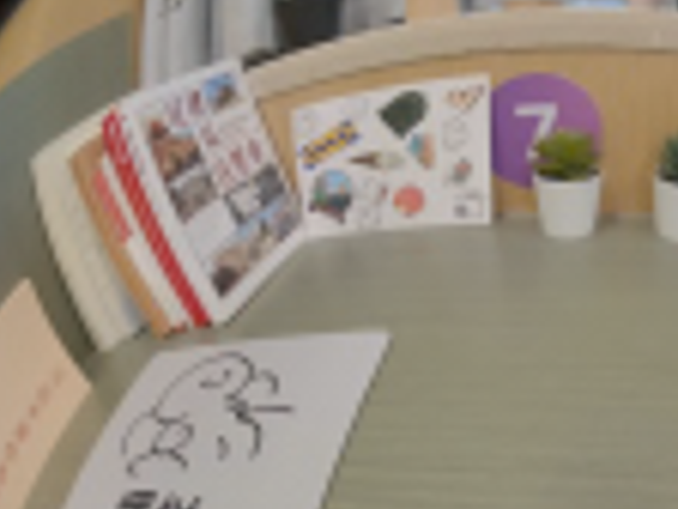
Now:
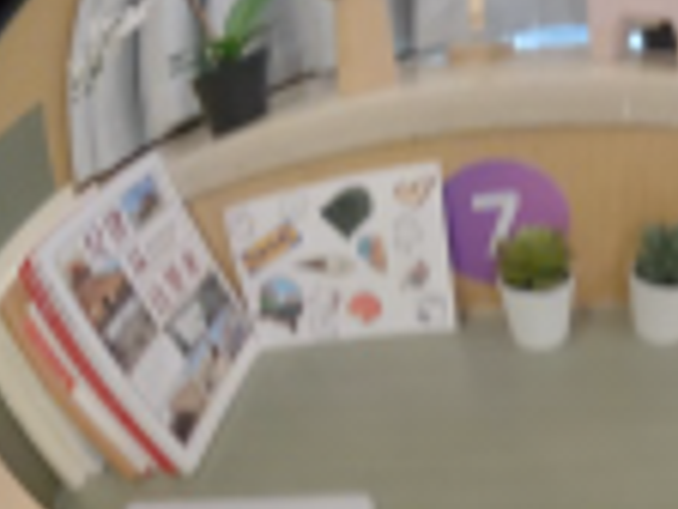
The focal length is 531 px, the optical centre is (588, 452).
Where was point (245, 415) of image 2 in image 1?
[283, 282]
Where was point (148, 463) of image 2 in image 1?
[183, 318]
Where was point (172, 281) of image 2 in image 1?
[236, 161]
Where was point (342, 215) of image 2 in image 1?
[397, 117]
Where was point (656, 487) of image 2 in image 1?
[663, 338]
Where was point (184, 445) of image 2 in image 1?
[221, 297]
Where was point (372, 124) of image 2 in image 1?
[433, 39]
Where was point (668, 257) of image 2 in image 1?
out of view
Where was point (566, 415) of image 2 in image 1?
[583, 282]
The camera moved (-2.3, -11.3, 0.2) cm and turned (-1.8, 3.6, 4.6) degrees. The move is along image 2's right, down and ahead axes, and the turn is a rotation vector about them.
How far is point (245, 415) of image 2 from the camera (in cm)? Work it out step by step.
Same point in image 1: (283, 282)
Lens distortion: too large to triangulate
Depth ≈ 39.0 cm
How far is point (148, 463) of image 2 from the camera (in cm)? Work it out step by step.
Same point in image 1: (183, 318)
Lens distortion: too large to triangulate
Depth ≈ 34.1 cm
